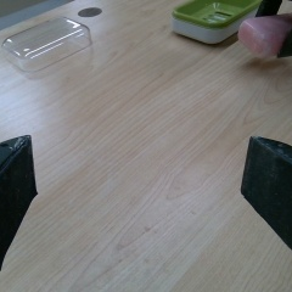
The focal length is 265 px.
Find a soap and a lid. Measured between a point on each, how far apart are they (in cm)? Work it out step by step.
Soap: pixel (269, 32), depth ~ 30.4 cm
Lid: pixel (48, 42), depth ~ 42.0 cm
Difference across the image ~ 28.7 cm
Depth difference = 42.0 - 30.4 = 11.6 cm
Straight-line distance = sqrt(difference across the image**2 + depth difference**2) = sqrt(28.7**2 + 11.6**2) = 31.0 cm
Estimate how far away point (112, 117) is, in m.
0.314
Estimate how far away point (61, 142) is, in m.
0.295
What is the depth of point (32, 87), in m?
0.375
